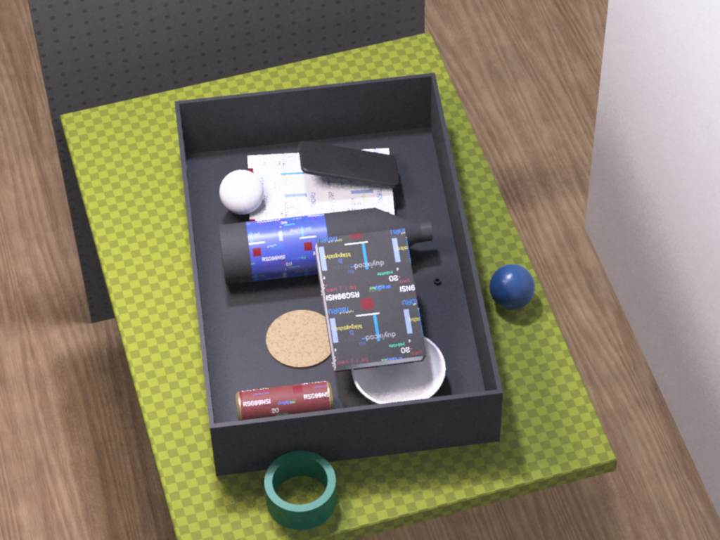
How far off is the ball at (512, 287) from whoever took this picture?
Answer: Approximately 3.06 meters.
Need depth of pixel (332, 344) from the camera.
Answer: Approximately 2.99 meters.
what is distance between pixel (538, 272) and the coaster at (299, 339)
Answer: Approximately 0.98 meters.
What distance is there between the book at (369, 300) and the ball at (512, 287)?
Answer: Approximately 0.22 meters.
Pixel (332, 344) and pixel (349, 373): distance?
Answer: Approximately 0.07 meters.
Which is the more distant of pixel (538, 272) and the coaster at (299, 339)?
Answer: Pixel (538, 272).
Depth estimate for the book at (369, 300), please.
Answer: Approximately 2.99 meters.
